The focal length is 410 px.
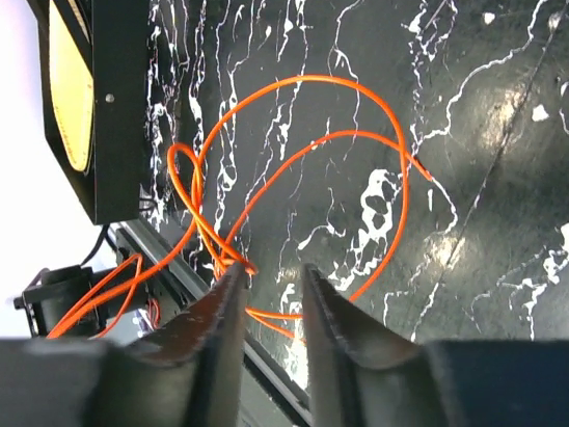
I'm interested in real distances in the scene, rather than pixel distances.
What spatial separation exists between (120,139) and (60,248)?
18.23 inches

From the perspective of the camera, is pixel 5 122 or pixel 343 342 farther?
pixel 5 122

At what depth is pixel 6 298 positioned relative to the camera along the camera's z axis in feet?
1.40

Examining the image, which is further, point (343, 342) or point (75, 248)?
point (75, 248)

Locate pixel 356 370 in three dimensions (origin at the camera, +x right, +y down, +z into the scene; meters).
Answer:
(0.008, 0.018, 0.047)

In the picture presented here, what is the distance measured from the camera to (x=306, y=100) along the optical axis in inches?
10.81

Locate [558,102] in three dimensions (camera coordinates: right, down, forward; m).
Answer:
(0.113, -0.046, 0.168)

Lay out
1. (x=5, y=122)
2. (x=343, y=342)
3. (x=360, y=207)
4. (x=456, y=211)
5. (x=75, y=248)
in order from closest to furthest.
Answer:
1. (x=343, y=342)
2. (x=456, y=211)
3. (x=360, y=207)
4. (x=5, y=122)
5. (x=75, y=248)

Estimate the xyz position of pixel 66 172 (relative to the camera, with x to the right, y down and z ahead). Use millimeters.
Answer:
(-301, -56, 555)

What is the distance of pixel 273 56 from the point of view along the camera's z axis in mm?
291

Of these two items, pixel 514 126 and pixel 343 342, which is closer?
pixel 343 342

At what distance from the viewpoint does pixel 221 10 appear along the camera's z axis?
12.85 inches

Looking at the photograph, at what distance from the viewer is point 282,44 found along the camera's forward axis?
0.28 meters

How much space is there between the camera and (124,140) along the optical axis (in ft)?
1.39

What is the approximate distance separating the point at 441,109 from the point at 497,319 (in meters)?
0.11

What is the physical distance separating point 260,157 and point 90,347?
11.59 inches

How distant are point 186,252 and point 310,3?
0.29 metres

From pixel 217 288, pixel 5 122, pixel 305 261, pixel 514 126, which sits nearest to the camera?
pixel 217 288

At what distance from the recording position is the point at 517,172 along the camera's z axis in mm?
185

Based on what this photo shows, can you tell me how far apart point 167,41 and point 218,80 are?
9.7cm

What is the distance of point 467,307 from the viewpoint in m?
0.21

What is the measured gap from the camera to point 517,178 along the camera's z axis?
0.18m

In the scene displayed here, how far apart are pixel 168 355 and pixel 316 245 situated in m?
0.23
